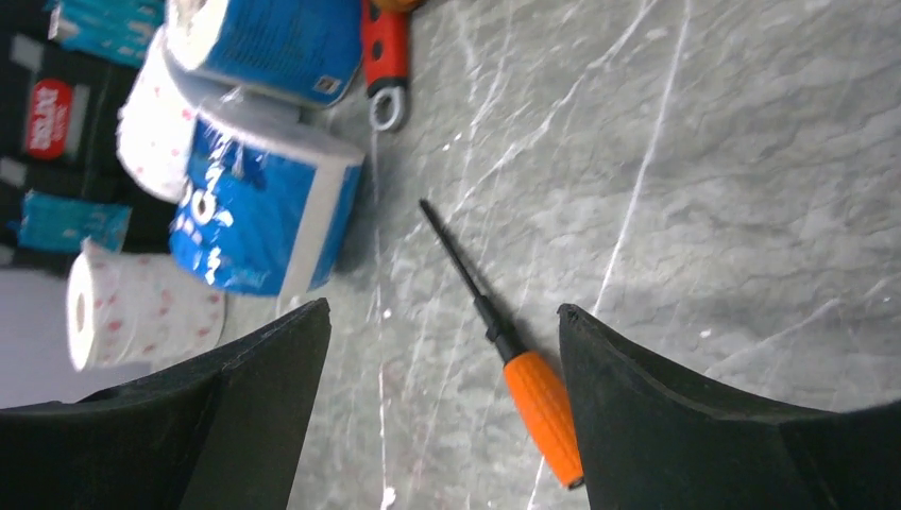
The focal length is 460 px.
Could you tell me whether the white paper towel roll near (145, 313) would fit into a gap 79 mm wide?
no

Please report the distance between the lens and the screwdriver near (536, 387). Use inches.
8.8 in

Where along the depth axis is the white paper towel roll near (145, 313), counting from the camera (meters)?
0.432 m

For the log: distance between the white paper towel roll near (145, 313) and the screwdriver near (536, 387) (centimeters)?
39.5 cm

